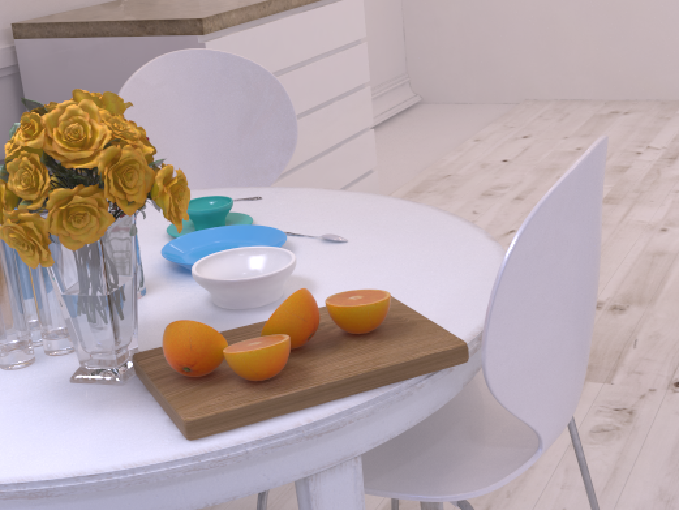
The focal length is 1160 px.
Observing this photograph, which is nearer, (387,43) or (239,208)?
(239,208)

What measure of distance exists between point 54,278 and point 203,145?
4.23 feet

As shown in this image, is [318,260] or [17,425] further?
[318,260]

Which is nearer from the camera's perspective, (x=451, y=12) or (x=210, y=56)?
(x=210, y=56)

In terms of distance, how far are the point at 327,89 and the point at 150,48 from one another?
76cm

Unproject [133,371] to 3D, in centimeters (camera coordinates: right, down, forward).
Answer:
(-25, 14, 141)

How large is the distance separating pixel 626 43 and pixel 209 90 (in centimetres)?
354

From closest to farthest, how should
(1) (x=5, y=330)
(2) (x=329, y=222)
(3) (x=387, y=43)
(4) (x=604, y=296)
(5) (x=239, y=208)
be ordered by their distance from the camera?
(1) (x=5, y=330) → (2) (x=329, y=222) → (5) (x=239, y=208) → (4) (x=604, y=296) → (3) (x=387, y=43)

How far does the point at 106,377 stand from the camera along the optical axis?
4.58ft

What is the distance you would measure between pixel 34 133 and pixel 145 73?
1286 mm

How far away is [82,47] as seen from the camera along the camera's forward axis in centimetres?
335

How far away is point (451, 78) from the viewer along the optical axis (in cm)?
610

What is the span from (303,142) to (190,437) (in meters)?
2.54

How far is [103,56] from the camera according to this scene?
3327mm

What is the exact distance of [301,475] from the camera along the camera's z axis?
4.21 ft

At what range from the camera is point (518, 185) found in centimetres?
442

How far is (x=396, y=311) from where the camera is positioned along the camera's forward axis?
1470 millimetres

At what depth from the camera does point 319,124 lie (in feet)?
12.5

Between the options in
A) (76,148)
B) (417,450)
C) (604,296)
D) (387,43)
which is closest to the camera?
(76,148)

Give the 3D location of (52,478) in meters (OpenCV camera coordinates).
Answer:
(-0.29, 0.23, 1.18)

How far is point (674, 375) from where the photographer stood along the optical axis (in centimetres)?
271

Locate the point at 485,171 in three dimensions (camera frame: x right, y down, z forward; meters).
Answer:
(0.59, -0.34, 4.66)

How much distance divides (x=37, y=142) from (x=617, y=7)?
478 cm
